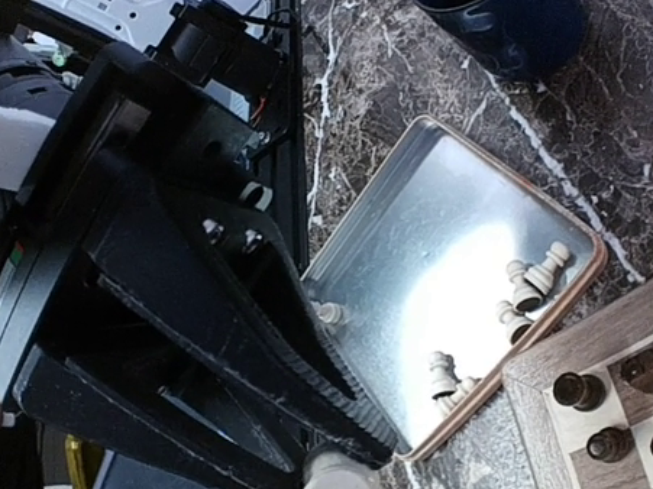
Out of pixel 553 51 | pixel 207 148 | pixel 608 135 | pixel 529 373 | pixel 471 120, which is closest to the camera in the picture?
pixel 207 148

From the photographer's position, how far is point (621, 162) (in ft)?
0.774

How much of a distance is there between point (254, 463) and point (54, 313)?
5.7cm

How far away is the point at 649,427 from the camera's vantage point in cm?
16.7

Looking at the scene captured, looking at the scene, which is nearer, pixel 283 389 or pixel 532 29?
pixel 283 389

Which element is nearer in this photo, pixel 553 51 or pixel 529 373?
pixel 529 373

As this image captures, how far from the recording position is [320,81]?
475 mm

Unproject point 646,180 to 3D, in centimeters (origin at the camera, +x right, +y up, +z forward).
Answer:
(16.7, 3.6, 22.2)

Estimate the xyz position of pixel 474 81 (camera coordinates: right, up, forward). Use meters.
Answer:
(0.104, 0.117, 0.331)

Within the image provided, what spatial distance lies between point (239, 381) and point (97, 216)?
4.4 centimetres

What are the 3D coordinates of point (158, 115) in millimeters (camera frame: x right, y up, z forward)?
(-39, 30, 108)

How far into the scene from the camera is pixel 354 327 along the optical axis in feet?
1.129

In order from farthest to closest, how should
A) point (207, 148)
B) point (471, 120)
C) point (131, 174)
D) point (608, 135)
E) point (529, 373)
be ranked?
point (471, 120), point (608, 135), point (529, 373), point (207, 148), point (131, 174)

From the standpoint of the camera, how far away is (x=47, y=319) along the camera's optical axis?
0.098 m

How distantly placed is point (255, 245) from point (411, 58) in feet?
1.010

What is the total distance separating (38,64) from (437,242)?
0.811ft

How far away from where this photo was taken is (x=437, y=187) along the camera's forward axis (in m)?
0.326

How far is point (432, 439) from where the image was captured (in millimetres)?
260

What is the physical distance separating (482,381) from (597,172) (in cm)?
13.1

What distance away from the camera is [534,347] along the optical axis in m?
0.220

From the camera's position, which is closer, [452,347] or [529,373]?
[529,373]

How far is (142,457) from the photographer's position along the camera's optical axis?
100 millimetres

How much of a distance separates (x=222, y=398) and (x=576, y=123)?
248 millimetres
